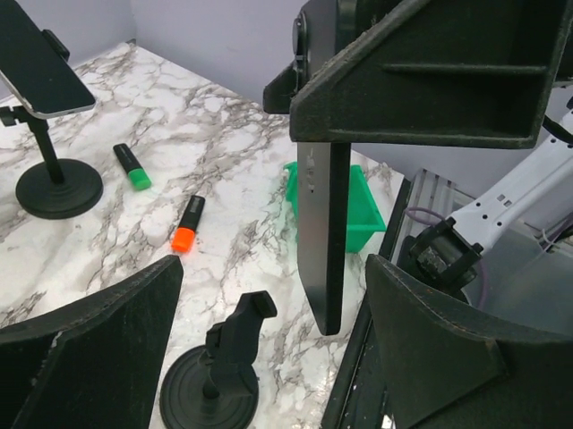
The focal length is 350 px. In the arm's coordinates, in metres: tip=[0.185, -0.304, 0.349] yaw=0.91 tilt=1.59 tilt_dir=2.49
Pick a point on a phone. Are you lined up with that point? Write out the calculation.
Phone: at (38, 76)
Going straight down, the gripper lands at: (240, 356)
Gap right in the image ≈ -0.231 m
Gap up in the image ≈ 0.255 m
Image right, in the arm's axes = (cos(yaw), sin(yaw)) = (cos(0.91), sin(0.91)) = (0.614, 0.790)
Image up, in the arm's axes = (-sin(yaw), cos(yaw)) = (-0.790, 0.614)
Move = gap right · image right + gap up · image up = -0.231 · (0.614, 0.790) + 0.255 · (-0.790, 0.614) = (-0.343, -0.026) m
Goal = tip + move = (0.185, -0.304) + (-0.343, -0.026) = (-0.158, -0.330) m
Distance to move = √((-0.343)² + (-0.026)²) = 0.344 m
Lined up (within 0.02 m)? 0.344 ≥ 0.02, so no
